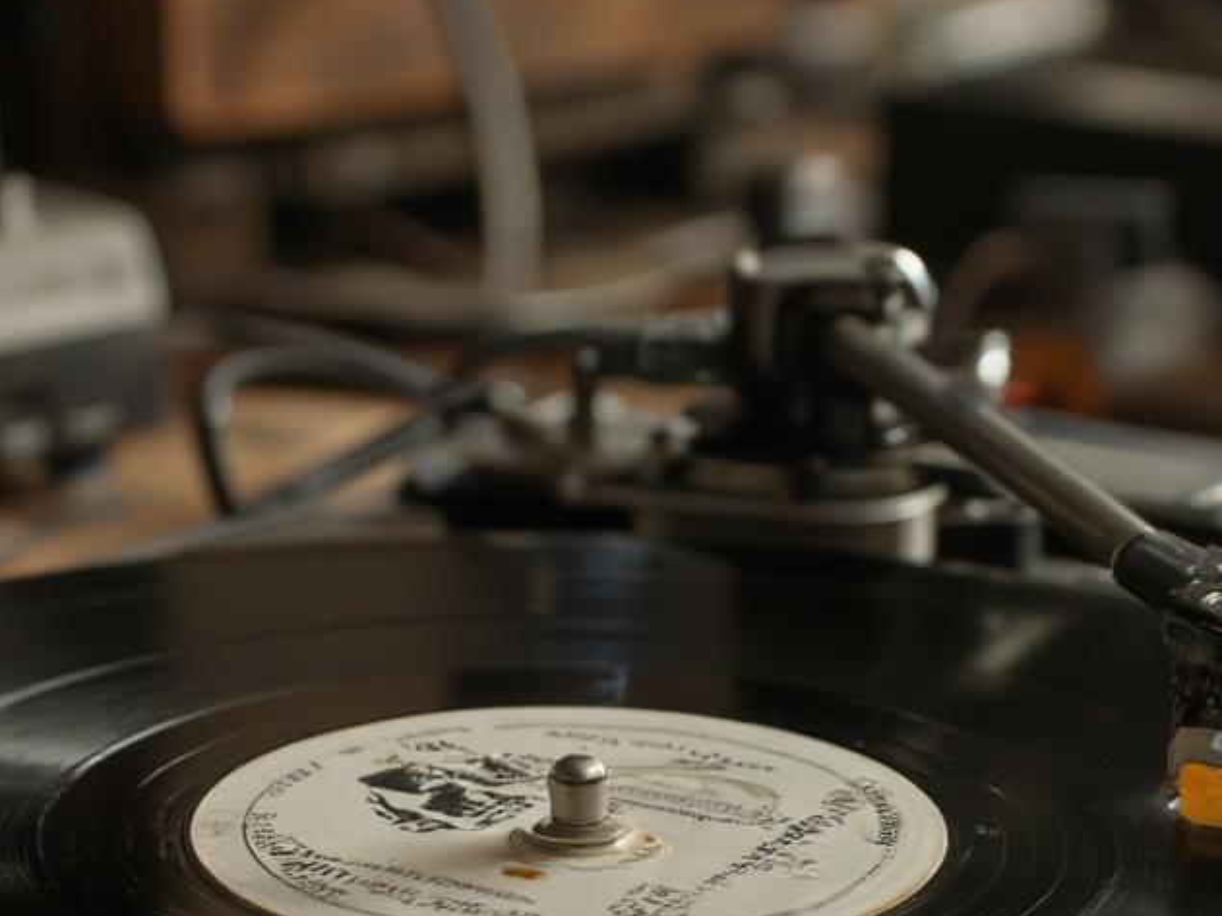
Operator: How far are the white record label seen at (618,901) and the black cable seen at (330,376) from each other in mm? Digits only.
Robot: 296
